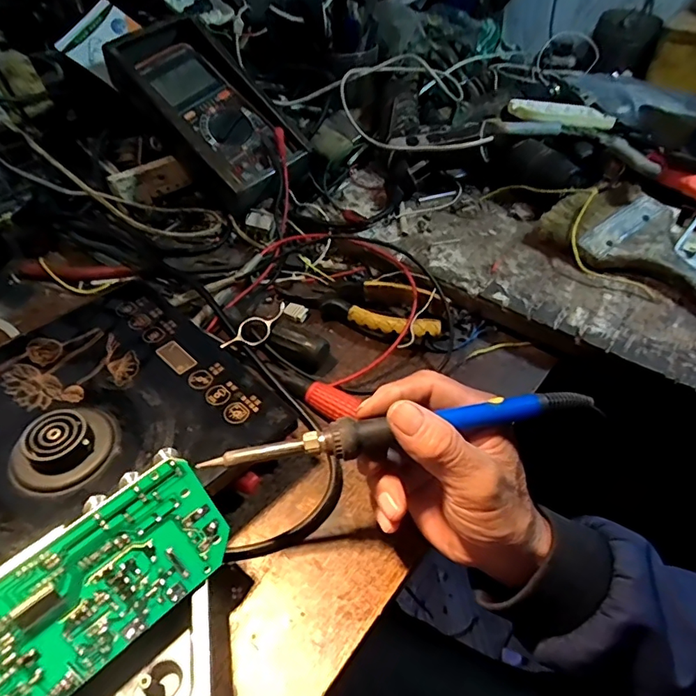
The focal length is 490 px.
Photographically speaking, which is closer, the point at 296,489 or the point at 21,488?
the point at 21,488

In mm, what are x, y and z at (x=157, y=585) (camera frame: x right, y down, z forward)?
(-96, 120, 248)

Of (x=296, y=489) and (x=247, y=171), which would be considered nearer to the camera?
(x=296, y=489)

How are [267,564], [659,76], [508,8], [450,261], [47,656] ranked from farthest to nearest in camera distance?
[508,8], [659,76], [450,261], [267,564], [47,656]

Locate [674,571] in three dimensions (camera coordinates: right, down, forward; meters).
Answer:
(0.214, 0.147, 0.323)

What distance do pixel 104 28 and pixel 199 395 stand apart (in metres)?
0.476

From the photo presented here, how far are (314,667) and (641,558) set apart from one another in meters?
0.197

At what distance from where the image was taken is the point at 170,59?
52.7cm

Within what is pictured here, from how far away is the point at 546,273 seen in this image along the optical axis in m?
0.442

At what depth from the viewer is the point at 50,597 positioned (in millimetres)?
222

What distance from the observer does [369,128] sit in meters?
0.598

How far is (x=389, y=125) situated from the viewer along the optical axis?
54.9cm

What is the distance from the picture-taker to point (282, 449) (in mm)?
263

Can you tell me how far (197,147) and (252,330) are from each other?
0.211 m

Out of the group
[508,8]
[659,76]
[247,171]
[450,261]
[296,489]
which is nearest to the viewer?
[296,489]

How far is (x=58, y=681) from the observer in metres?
0.225

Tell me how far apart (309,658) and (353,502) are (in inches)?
3.68

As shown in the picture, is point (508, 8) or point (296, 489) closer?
point (296, 489)

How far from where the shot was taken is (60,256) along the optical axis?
0.496m

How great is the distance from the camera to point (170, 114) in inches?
19.24

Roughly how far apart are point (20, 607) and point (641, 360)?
16.21 inches

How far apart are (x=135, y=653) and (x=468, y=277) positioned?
36.0cm

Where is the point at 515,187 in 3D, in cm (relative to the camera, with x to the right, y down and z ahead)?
(17.0, -16.3, 49.9)
